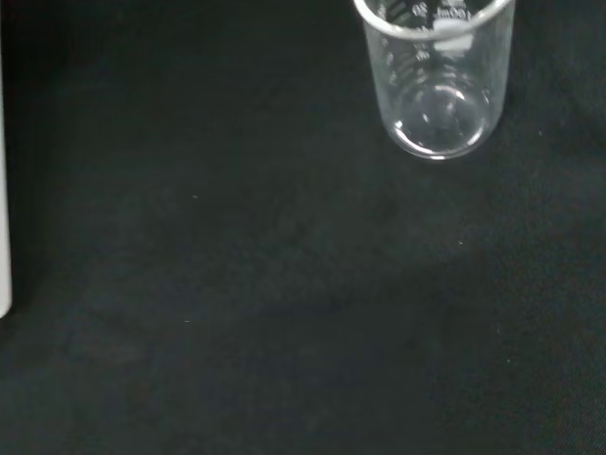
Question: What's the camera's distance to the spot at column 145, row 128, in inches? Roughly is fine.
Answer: 11 in

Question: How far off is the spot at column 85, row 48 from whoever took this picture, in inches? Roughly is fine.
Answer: 13 in

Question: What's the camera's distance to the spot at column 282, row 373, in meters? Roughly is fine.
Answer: 0.22 m

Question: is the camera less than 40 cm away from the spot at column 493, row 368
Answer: yes

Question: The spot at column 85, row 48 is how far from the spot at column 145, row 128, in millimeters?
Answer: 71 mm

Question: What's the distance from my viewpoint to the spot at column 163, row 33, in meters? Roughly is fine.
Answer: 0.31 m

